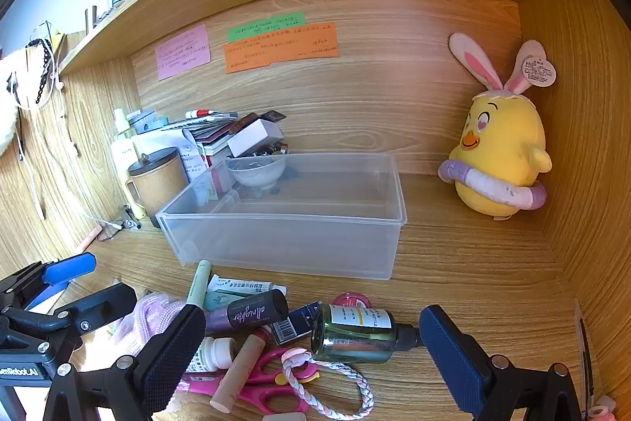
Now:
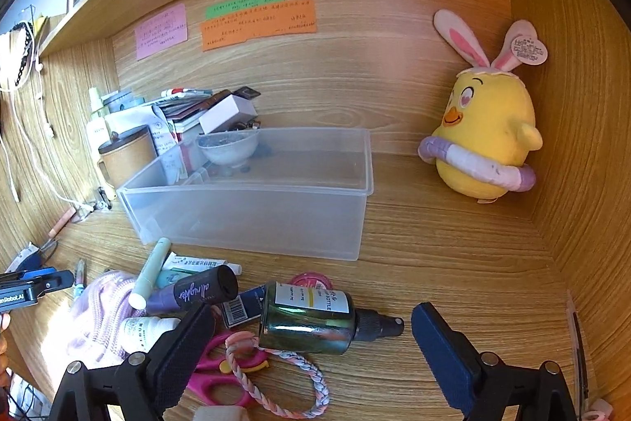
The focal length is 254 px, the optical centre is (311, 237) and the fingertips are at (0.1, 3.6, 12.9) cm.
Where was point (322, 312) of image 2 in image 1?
[369, 328]
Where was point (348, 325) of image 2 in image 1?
[390, 338]
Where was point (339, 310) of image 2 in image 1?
[383, 326]
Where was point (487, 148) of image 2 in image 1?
[502, 171]
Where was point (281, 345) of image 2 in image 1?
[331, 358]
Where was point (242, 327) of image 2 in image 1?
[292, 343]
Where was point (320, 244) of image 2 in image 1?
[356, 266]
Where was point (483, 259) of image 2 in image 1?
[499, 273]
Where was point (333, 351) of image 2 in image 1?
[376, 361]
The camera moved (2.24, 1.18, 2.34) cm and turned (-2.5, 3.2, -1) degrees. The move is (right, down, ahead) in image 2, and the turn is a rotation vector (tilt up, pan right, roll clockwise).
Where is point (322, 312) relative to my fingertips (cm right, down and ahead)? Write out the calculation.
Same point in image 1: (369, 328)
Lens distortion: too large to triangulate
Estimated depth ≈ 13.7 cm
Right of the camera ≈ 0.6 cm
Down from the camera ≈ 4.2 cm
From the fingertips = (right, down, depth) − fingertips = (0.6, 4.2, 13.7) − (0.1, 3.6, 12.9) = (0.5, 0.6, 0.8) cm
If I closed now, would that point be between the fingertips? maybe
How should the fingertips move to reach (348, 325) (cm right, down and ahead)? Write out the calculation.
Same point in image 1: (390, 338)
Lens distortion: too large to triangulate
Estimated depth ≈ 13.7 cm
Right of the camera ≈ 2.1 cm
Down from the camera ≈ 5.0 cm
From the fingertips = (right, down, depth) − fingertips = (2.1, 5.0, 13.7) − (0.1, 3.6, 12.9) = (2.0, 1.4, 0.8) cm
If I closed now, would that point be between the fingertips? maybe
